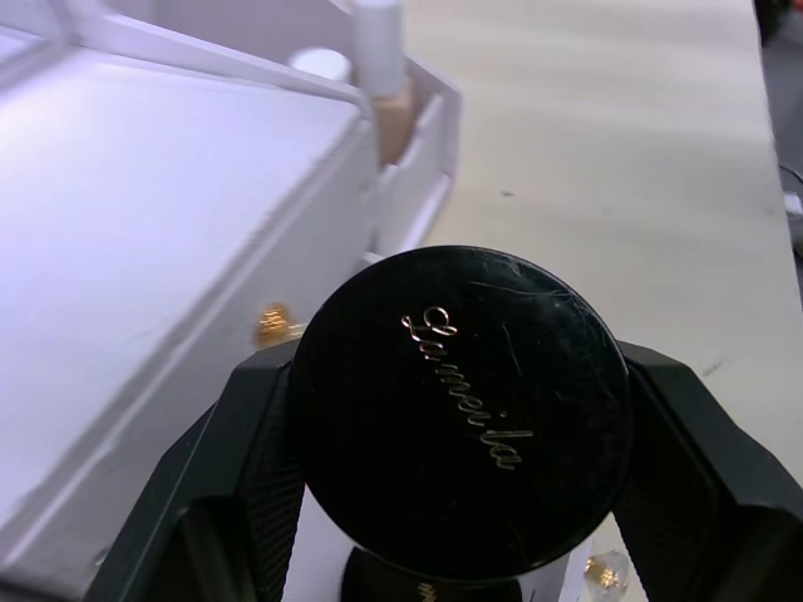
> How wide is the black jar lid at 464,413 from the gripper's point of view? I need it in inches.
It measures about 1.9 in.
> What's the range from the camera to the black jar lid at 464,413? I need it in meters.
Maybe 0.070 m.
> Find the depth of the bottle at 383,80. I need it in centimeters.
It's about 25.2 cm away.
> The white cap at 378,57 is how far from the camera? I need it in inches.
Around 9.6 in.
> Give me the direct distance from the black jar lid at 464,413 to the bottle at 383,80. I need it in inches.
I'd say 8.8 in.
